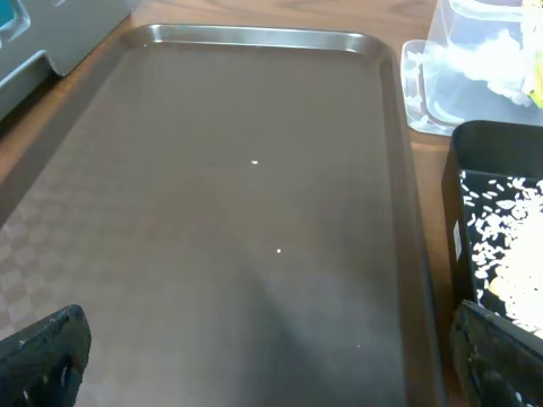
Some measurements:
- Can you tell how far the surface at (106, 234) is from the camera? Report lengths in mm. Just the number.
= 252
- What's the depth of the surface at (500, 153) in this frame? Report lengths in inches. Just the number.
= 10.5
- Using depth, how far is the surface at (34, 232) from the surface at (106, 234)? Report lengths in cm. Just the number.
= 5.3
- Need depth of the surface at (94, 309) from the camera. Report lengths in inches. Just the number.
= 8.6
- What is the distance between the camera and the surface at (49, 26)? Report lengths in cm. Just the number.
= 34.7
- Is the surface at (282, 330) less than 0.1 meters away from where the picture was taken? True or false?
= false
